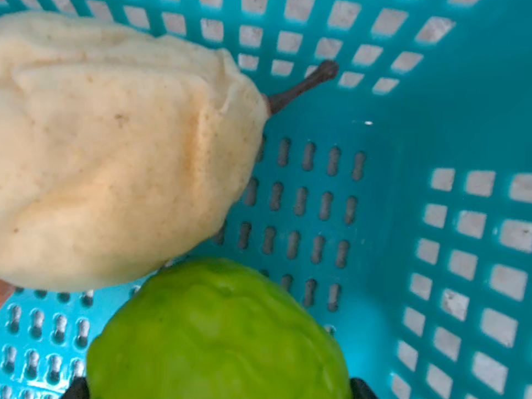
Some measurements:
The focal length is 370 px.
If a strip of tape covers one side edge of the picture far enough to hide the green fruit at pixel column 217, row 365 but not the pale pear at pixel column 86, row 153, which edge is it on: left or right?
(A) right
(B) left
(A) right

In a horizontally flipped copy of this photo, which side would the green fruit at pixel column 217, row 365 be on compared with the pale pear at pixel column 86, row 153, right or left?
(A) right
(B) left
(B) left

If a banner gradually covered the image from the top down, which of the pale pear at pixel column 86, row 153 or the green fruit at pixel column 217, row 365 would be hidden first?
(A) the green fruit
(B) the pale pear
(B) the pale pear

